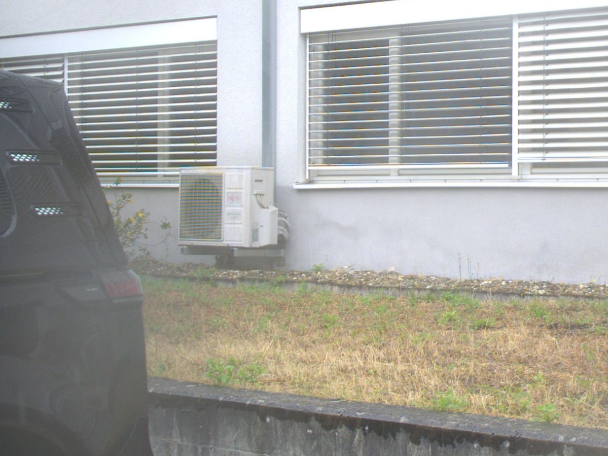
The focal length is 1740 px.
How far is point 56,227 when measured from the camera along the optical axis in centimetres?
515

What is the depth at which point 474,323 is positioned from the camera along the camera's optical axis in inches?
390

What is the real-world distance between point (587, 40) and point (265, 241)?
3.11 meters

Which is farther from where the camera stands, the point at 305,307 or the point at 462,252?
the point at 462,252

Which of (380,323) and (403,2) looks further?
(403,2)

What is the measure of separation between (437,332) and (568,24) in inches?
139

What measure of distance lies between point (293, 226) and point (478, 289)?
241 centimetres

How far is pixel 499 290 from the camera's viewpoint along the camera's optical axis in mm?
11914

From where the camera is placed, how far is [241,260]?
14.5 metres

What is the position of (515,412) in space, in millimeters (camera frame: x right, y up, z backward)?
(767, -661, -6270)

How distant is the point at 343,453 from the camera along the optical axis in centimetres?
615

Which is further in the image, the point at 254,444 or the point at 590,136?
the point at 590,136

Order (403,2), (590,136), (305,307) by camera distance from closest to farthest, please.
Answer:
(305,307) → (590,136) → (403,2)

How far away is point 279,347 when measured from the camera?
9.12 m

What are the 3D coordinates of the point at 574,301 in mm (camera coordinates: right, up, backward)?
(1723, -466, -11034)

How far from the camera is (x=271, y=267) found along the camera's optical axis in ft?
46.8

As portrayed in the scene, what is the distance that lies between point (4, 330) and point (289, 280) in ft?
27.3

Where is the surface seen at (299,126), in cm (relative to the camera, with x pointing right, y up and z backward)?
(-4, 81, -1398)

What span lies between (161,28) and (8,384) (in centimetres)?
1061

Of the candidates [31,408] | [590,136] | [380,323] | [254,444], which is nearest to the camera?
[31,408]

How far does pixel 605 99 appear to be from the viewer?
1199 centimetres

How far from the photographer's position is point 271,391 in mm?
6983

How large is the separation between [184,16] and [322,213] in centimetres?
233
